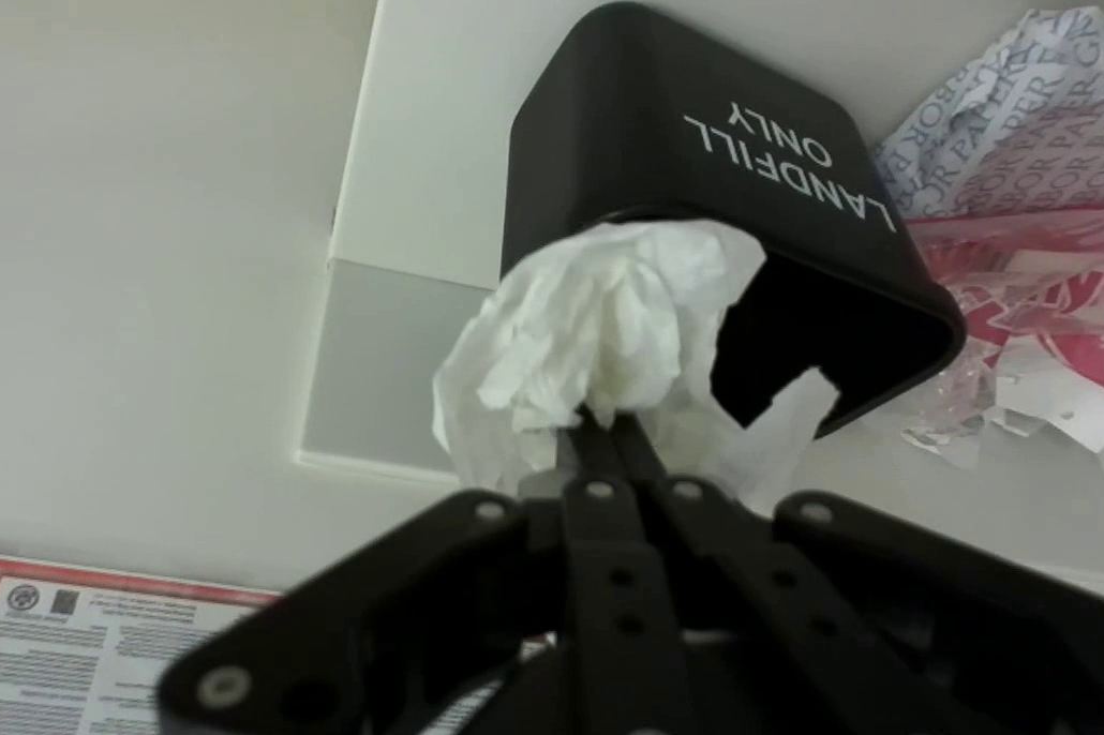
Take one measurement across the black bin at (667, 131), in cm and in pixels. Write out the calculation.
Actual size ~ 23.6 cm
Edges: (528, 96), (946, 363)
Size in pixels = sqrt((946 - 528)**2 + (363 - 96)**2) = 496 px
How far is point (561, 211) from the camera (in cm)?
29.4
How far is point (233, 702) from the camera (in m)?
0.08
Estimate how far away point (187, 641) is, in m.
0.38
